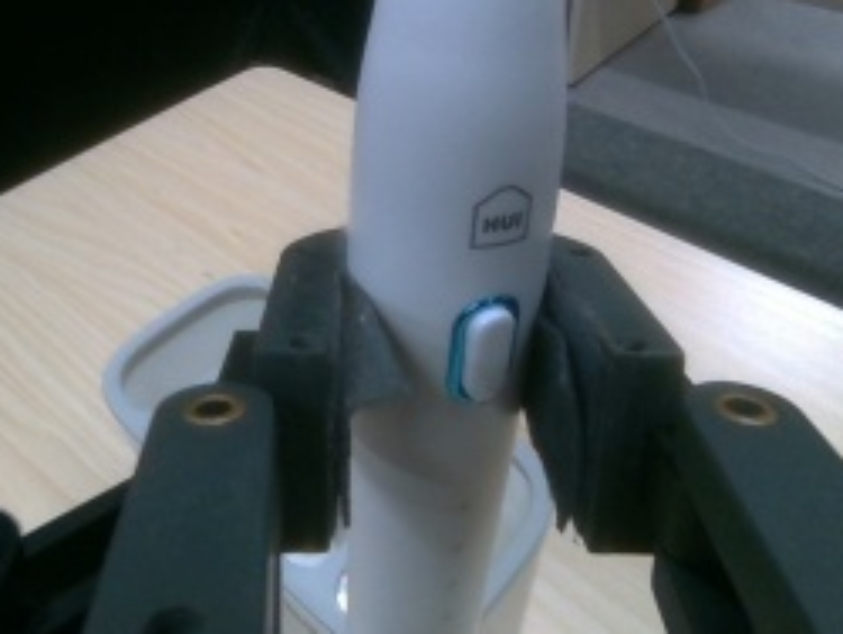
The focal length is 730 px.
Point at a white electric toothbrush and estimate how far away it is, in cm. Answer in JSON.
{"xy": [460, 133], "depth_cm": 7.8}
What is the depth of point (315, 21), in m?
1.454
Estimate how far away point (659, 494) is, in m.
0.075
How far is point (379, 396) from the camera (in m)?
0.085
